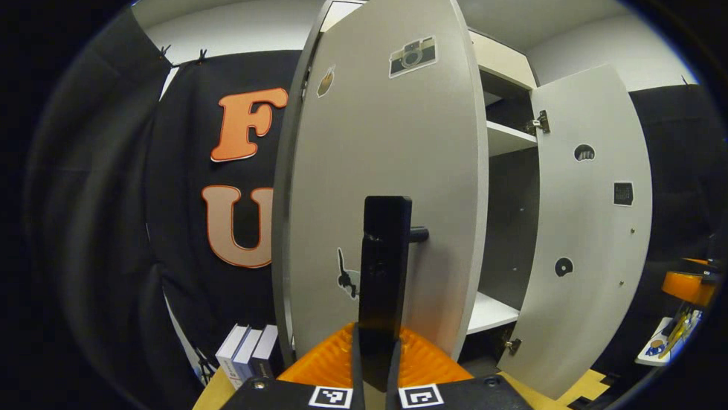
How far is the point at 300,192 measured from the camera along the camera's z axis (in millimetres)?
173

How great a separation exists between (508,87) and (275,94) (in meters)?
0.397

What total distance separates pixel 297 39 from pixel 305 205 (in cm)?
50.4

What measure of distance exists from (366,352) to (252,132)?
1.399 ft

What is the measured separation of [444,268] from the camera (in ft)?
0.339

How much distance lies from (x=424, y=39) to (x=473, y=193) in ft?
0.389

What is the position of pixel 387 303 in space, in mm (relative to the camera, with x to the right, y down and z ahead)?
(10, 49, 96)

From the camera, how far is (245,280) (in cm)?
39.3

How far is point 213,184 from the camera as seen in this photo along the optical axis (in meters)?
0.374

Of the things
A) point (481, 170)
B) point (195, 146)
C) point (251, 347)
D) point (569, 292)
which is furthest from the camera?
point (195, 146)

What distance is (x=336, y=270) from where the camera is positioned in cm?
15.4

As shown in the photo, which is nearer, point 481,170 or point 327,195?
point 481,170

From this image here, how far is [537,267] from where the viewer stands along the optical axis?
210 mm

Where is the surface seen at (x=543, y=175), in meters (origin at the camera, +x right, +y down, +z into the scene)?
(0.197, -0.039, 0.207)

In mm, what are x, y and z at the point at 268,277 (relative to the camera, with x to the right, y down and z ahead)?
(-180, 154, 402)

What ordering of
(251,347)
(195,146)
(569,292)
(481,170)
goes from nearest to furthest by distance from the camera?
(481,170) → (569,292) → (251,347) → (195,146)

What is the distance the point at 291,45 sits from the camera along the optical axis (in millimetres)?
401

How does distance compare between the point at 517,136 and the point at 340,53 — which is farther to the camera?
the point at 517,136

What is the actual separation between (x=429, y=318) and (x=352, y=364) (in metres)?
0.047

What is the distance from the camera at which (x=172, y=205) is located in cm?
35.2

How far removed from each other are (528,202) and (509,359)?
0.238m

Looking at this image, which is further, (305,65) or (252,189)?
(252,189)

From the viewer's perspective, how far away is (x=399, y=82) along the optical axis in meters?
0.124
